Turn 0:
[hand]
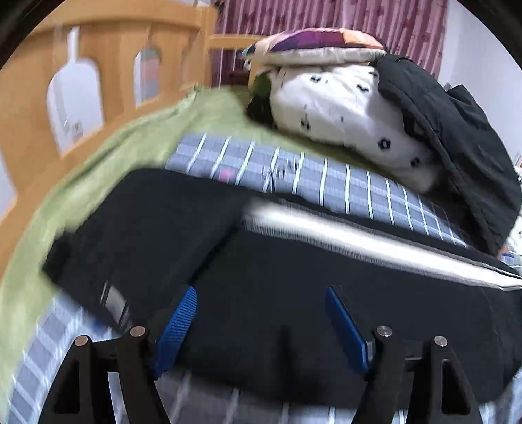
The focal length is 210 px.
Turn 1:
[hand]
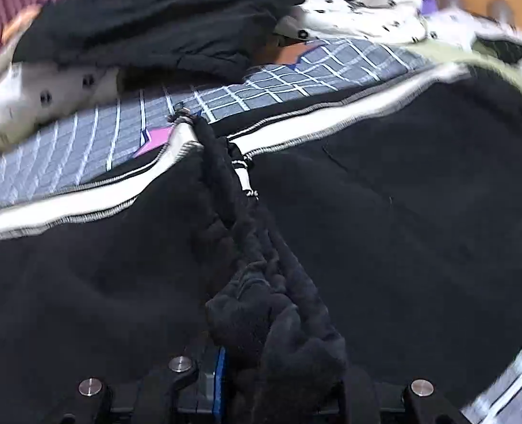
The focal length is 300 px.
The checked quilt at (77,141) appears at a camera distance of 39 centimeters.
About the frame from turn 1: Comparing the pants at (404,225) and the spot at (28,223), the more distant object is the spot at (28,223).
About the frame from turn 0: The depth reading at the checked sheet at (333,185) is 33 centimeters.
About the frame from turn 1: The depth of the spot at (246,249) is 13 centimeters.
